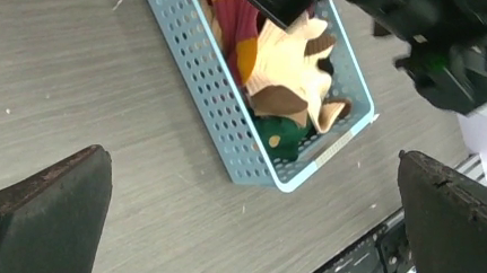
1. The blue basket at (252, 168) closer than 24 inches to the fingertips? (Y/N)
Y
